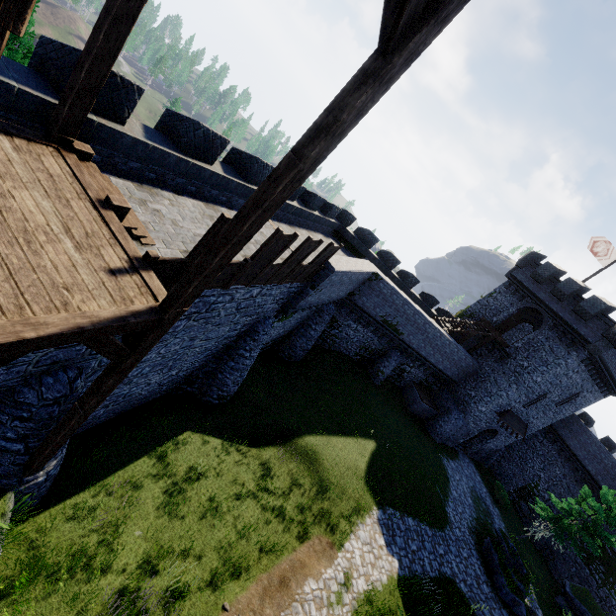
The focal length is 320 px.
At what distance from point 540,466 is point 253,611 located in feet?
121

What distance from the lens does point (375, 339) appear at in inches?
998

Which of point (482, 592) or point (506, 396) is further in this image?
point (506, 396)

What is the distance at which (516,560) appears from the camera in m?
20.7

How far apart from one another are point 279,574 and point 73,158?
13386 mm

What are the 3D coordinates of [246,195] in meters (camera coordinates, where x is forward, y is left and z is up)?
(11.89, 2.31, 4.25)

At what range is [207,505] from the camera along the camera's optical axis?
11.3m

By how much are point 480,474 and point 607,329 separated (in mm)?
17519

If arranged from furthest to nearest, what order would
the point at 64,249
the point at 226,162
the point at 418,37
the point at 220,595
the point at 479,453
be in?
the point at 479,453 > the point at 226,162 > the point at 220,595 > the point at 64,249 > the point at 418,37

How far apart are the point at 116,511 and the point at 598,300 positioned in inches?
1282

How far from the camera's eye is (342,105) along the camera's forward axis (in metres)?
3.48

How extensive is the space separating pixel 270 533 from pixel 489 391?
23.5 metres

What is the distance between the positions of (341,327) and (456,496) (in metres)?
15.2

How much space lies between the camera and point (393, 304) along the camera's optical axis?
73.8 feet

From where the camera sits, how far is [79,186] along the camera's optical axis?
5414 millimetres

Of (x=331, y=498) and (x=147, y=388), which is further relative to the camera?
(x=331, y=498)

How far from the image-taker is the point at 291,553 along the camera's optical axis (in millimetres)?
11916

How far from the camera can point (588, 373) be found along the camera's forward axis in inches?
1035

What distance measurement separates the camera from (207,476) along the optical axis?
1255 centimetres

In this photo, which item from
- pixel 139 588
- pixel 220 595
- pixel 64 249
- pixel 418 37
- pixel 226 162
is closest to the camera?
pixel 418 37

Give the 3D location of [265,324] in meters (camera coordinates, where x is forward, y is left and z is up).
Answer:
(14.09, 1.89, -0.74)

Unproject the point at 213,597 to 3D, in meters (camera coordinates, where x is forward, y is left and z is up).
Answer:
(9.26, 2.78, -8.46)

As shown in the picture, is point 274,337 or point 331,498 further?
point 274,337
